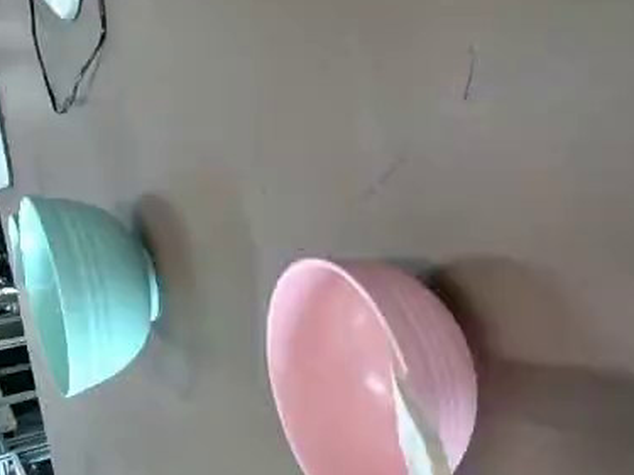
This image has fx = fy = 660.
Need depth of the spot at pixel (305, 137) from the camera.
A: 62 cm
B: 38 cm
B
dist the spoon at (420, 453) to the spot at pixel (251, 281)?
A: 57 cm
B: 104 cm
C: 188 cm
D: 32 cm
D
The spoon at (420, 453) — depth?
A: 17 cm
B: 10 cm
A
Report the depth value at the spot at pixel (251, 281).
A: 48 cm
B: 105 cm
A
Tell me how far it is between the spot at pixel (602, 136) and the spot at pixel (144, 95).
A: 49 cm
B: 24 cm
C: 6 cm
D: 12 cm
A
What's the straight distance from the spot at pixel (305, 137) over to the spot at pixel (364, 21)?
A: 17 cm
B: 4 cm
C: 8 cm
D: 2 cm
C
depth check: the spot at pixel (602, 136) beyond the spot at pixel (144, 95)?
A: No
B: Yes
A
